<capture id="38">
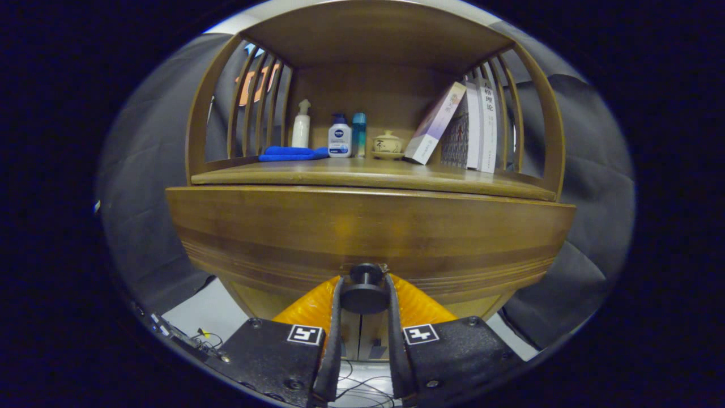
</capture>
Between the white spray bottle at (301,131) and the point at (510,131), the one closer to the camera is the point at (510,131).
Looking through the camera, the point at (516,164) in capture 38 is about two hundred forty-four millimetres away.
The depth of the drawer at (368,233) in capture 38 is one hundred forty-nine millimetres.
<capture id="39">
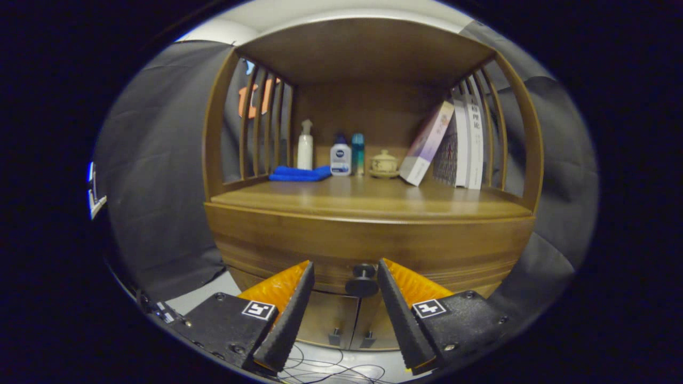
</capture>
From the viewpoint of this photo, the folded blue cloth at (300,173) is four hundred eight millimetres away.
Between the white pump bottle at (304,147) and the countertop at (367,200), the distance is three hundred thirty-six millimetres.
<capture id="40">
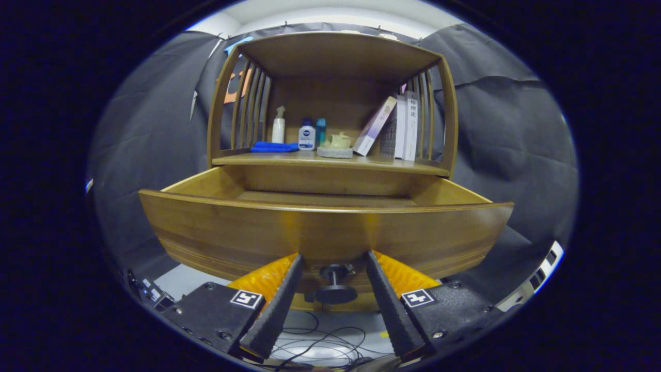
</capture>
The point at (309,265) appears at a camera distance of one hundred forty-five millimetres.
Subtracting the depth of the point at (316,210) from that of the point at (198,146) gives seven hundred two millimetres.
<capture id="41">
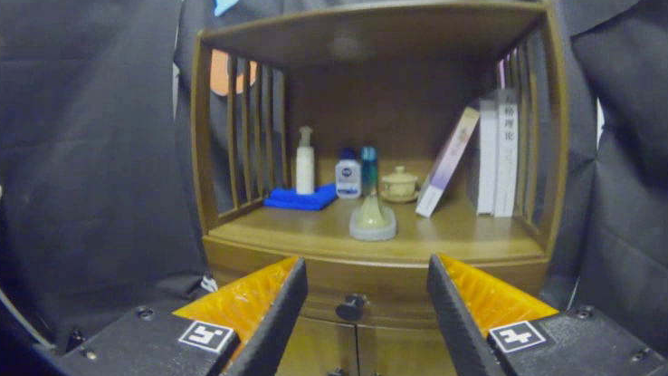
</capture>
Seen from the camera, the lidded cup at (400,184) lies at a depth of six hundred twenty millimetres.
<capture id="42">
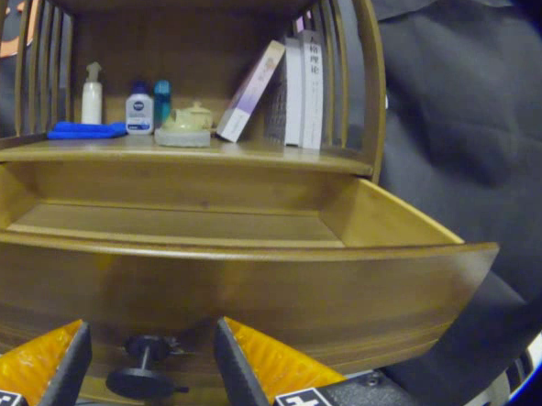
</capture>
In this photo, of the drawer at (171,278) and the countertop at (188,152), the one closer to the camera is the drawer.
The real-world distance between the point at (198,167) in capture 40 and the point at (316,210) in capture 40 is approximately one thousand two hundred forty millimetres.
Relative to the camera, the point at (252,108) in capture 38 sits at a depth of two hundred eighty millimetres.
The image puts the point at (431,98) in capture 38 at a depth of four hundred fourteen millimetres.
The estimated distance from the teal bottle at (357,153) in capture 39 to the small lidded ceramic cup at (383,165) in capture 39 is ninety-four millimetres.
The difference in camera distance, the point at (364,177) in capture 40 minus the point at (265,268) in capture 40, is three hundred thirty-eight millimetres.
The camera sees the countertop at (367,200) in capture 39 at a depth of two hundred thirty-nine millimetres.
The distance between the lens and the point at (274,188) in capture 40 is four hundred forty-six millimetres.
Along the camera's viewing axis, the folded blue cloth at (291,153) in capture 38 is three hundred sixty millimetres out.
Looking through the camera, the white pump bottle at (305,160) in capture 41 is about seven hundred twelve millimetres away.
